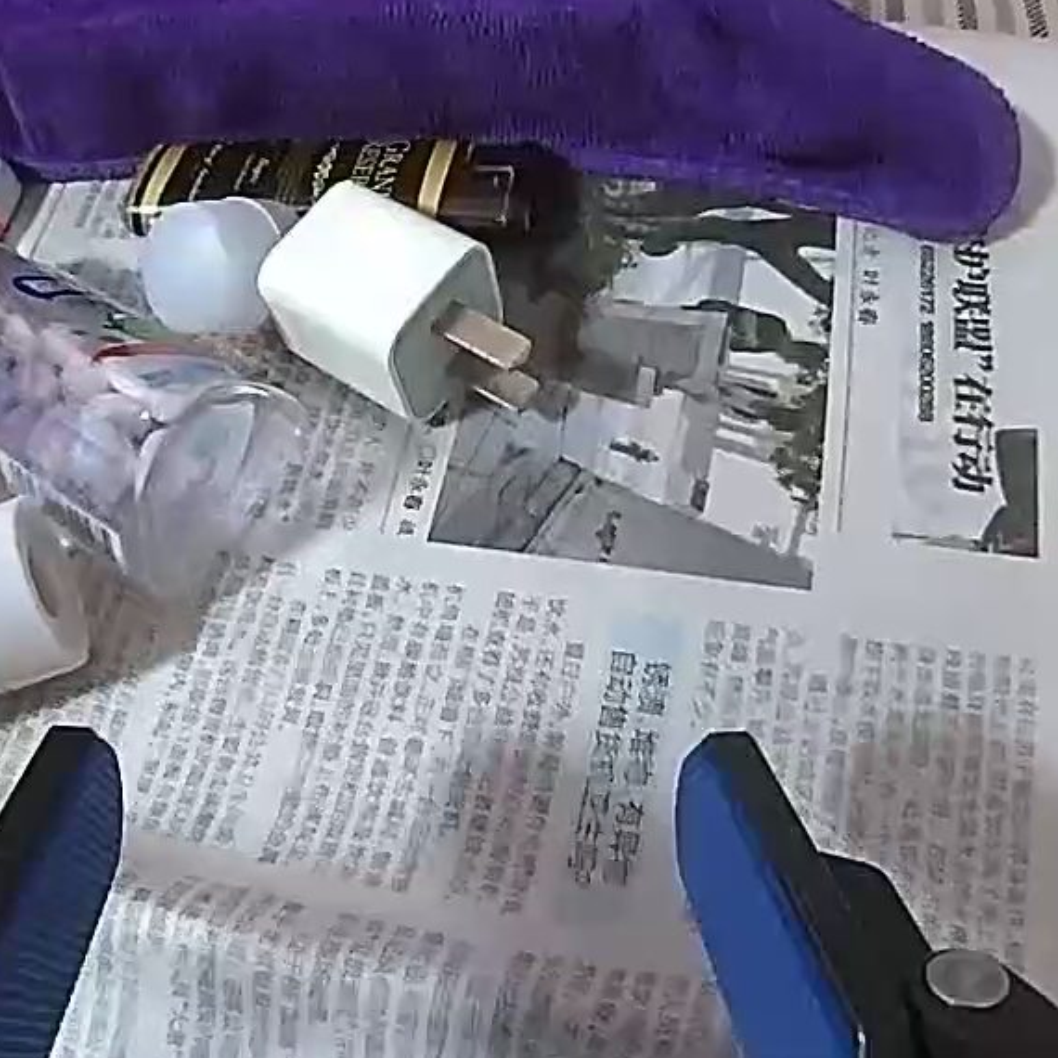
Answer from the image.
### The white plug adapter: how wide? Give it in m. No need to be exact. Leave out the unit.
0.03

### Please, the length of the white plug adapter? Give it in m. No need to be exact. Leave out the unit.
0.05

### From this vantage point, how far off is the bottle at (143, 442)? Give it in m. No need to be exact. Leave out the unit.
0.16

